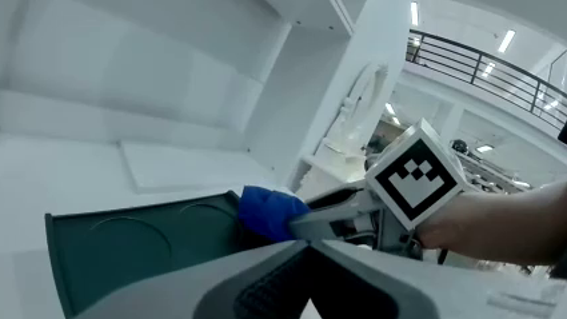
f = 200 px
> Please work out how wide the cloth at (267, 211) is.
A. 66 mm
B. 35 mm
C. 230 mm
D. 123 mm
A. 66 mm
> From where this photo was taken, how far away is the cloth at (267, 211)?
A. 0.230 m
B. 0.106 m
A. 0.230 m
